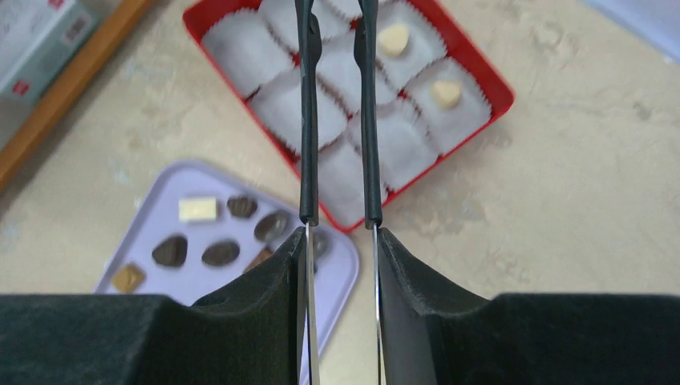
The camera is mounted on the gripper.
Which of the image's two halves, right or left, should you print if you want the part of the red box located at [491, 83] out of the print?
Left.
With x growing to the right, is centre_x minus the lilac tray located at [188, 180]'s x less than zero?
No.
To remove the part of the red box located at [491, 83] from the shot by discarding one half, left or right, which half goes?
Right.
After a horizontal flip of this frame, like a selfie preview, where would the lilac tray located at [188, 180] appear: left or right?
Right.
